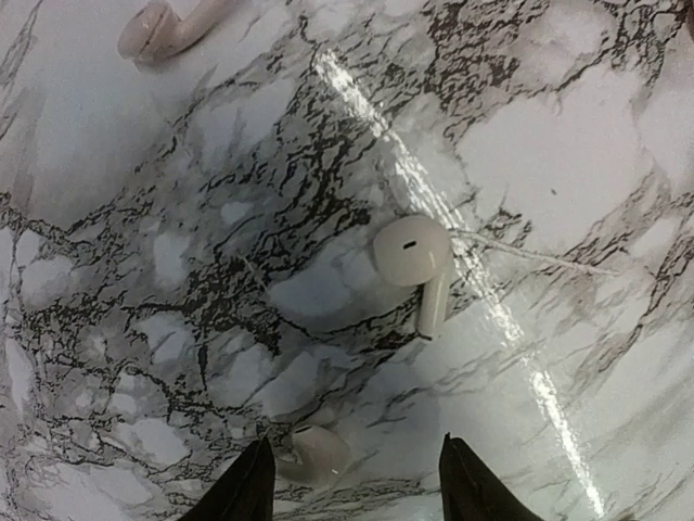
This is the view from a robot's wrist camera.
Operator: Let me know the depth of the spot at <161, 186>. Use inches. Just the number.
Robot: 3.4
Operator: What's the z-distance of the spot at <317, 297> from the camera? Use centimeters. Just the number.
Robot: 9.2
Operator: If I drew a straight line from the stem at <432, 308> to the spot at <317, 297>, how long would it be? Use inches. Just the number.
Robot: 1.1
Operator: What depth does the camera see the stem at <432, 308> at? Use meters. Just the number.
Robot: 0.087
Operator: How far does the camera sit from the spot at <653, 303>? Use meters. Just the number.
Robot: 0.091
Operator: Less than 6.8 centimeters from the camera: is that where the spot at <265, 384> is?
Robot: no
